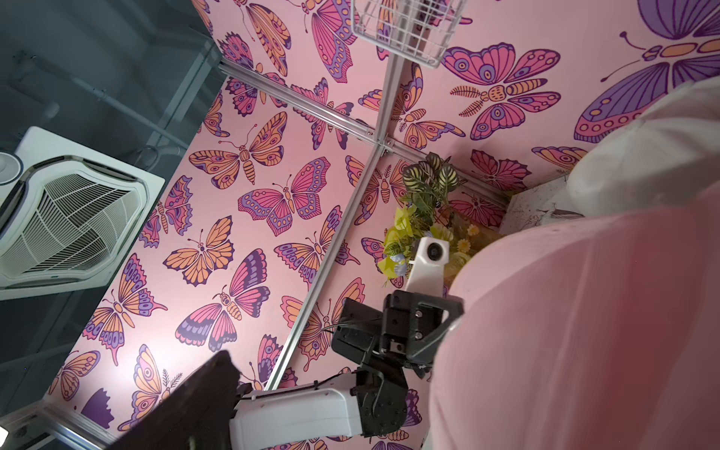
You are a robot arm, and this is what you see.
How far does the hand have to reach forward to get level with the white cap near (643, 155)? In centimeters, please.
Around 16.7 centimeters

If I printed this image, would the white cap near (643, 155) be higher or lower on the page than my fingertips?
Higher

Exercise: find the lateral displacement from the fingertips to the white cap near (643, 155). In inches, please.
10.2 inches to the right

